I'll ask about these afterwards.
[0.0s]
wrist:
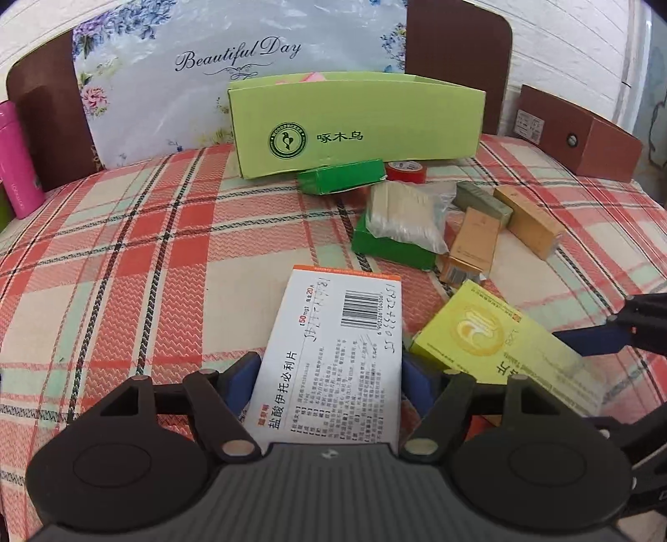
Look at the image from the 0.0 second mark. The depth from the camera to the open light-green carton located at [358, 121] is 26.5 cm.
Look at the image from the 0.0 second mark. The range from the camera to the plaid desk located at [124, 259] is 21.9 cm.
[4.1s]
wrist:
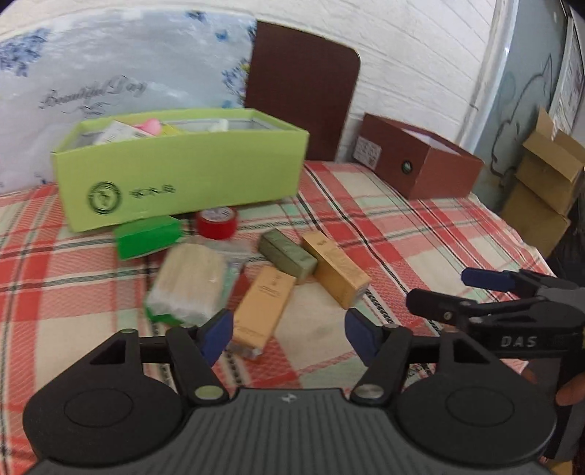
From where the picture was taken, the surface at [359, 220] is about 37.1 cm away.
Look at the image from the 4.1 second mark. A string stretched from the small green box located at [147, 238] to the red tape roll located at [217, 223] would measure 8.5 cm.
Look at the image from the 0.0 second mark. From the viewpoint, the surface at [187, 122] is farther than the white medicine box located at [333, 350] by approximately 23.3 cm.
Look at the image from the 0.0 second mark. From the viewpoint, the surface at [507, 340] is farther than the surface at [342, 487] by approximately 9.9 cm.
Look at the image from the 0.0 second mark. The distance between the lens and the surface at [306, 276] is 17.3 cm.
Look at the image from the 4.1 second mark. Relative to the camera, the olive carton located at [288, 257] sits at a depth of 25.6 cm.
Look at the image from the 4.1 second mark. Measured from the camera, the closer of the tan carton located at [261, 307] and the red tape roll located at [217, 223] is the tan carton.
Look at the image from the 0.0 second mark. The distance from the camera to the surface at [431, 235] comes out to 19.6 cm.
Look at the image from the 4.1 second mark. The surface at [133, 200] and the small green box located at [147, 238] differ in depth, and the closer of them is the small green box located at [147, 238].
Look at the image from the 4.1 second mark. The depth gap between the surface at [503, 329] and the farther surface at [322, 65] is 29.2 cm.
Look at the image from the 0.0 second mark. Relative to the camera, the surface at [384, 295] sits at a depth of 16.3 cm.
